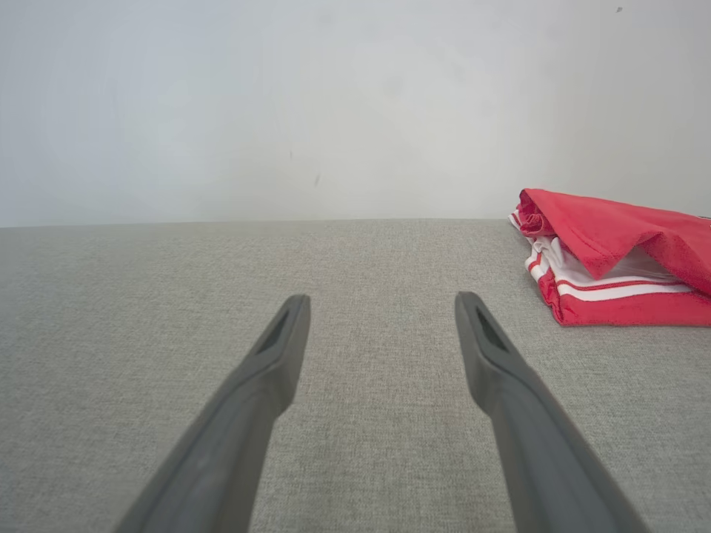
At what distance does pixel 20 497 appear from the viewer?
153mm

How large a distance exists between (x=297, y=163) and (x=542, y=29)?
0.358m

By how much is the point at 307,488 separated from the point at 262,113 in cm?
49.4

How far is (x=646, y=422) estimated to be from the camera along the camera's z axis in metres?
0.153

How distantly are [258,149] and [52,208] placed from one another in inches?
15.06

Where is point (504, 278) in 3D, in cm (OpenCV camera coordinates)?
(11.3, 0.9, 26.3)

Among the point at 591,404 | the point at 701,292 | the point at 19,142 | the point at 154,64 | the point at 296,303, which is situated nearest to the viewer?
the point at 296,303

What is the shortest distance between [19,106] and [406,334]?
682 mm

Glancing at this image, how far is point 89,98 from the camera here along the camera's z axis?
1.806 feet

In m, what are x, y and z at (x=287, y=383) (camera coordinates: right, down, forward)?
(-0.016, 0.028, 0.086)

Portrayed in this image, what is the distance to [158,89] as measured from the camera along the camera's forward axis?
0.529 m

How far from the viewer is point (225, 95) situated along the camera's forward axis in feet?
1.705

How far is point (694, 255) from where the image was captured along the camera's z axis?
20.0 centimetres

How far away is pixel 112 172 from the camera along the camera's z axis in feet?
1.966

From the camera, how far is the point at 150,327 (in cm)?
24.1

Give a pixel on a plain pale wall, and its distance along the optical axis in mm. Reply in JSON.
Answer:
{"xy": [291, 96], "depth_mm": 508}

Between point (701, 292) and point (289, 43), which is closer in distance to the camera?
point (701, 292)

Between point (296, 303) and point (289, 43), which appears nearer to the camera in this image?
point (296, 303)
